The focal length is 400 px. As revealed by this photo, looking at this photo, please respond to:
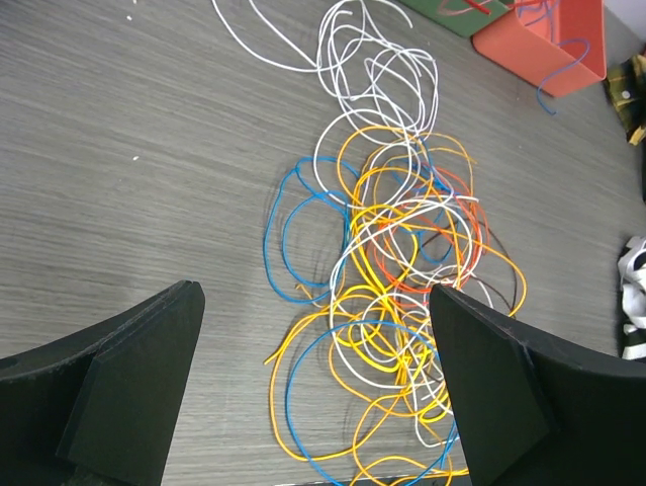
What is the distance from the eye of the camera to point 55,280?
0.791ft

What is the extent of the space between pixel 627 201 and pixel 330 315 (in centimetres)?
57.5

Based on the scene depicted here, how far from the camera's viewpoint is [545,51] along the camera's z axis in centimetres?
44.8

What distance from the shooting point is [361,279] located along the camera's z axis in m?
0.350

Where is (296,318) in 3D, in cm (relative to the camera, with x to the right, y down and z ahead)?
(-2.1, 6.0, 31.8)

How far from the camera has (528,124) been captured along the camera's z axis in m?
0.507

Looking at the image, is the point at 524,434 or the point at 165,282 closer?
the point at 524,434

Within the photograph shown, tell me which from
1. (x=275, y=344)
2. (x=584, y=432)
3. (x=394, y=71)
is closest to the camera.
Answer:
(x=584, y=432)

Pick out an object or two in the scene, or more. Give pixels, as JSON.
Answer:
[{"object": "cables", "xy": [395, 264]}]

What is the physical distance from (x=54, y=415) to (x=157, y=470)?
0.177 ft

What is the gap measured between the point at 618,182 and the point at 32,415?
0.753m

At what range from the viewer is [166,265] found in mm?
274

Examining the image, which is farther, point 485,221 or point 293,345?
point 485,221

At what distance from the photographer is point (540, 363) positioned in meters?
0.076

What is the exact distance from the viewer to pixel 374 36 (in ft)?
1.288

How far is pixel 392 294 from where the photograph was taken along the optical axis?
33.1cm

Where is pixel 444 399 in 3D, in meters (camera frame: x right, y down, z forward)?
(0.115, 0.148, 0.372)

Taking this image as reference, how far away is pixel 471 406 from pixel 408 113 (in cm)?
34.6
